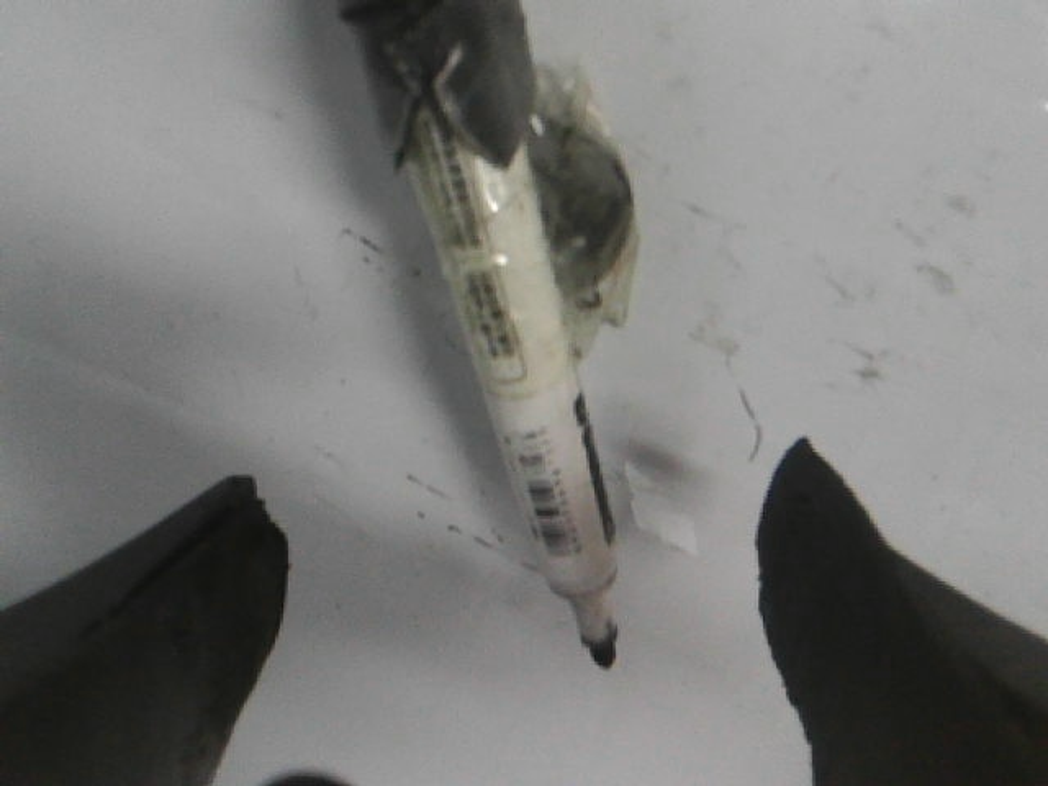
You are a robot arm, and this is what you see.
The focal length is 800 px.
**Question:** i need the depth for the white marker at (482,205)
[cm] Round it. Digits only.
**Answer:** 10

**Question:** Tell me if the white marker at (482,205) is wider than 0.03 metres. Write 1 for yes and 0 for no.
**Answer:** 0

